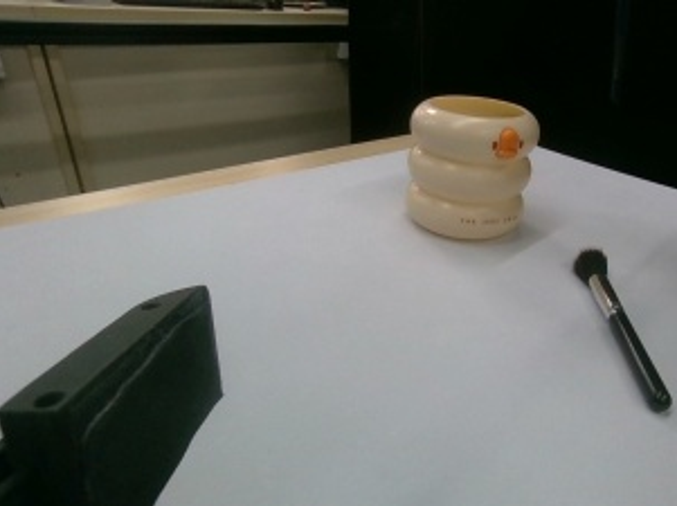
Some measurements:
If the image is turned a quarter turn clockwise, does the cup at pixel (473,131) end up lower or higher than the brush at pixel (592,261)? higher
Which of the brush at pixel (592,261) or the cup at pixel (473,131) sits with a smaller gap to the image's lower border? the brush
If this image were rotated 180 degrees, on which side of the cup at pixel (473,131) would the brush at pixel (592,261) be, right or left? left
